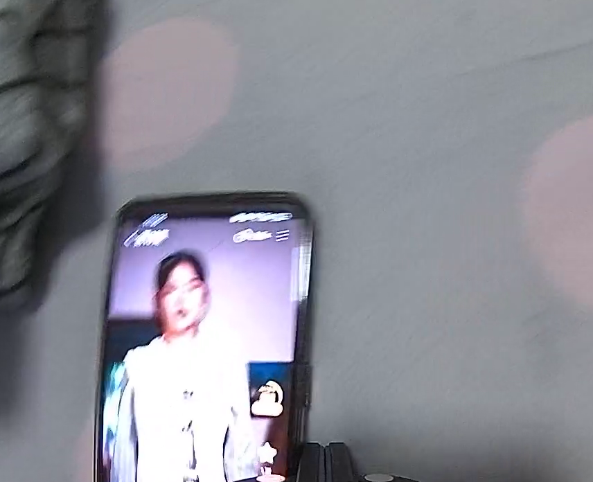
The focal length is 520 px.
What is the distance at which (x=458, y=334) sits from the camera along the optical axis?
6.55 inches

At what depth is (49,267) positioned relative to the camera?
211mm

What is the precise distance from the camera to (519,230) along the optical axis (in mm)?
171

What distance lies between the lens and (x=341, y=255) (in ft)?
0.59

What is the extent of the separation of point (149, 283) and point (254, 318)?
0.146 ft

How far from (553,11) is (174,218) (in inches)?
7.12

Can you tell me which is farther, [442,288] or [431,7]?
[431,7]

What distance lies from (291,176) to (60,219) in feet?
0.35

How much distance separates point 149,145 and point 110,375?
0.316 feet

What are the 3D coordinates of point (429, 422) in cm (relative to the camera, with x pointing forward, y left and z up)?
(16.0, -4.4, -5.9)

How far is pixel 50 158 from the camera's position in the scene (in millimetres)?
178

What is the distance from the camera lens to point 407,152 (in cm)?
18.8

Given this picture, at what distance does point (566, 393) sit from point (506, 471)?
0.111 ft

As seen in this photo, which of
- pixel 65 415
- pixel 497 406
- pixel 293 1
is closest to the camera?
pixel 497 406

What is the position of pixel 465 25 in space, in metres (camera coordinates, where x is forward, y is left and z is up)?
(0.197, -0.068, 0.093)

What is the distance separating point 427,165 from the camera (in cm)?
18.5

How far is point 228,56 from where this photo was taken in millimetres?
217

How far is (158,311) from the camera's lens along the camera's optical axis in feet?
0.61

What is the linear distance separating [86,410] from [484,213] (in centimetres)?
17.1

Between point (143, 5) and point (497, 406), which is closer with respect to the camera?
point (497, 406)

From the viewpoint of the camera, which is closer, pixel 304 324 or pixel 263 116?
pixel 304 324

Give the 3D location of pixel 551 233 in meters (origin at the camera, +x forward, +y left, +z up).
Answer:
(0.168, -0.089, 0.006)

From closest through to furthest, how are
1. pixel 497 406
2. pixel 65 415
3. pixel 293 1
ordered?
pixel 497 406
pixel 65 415
pixel 293 1
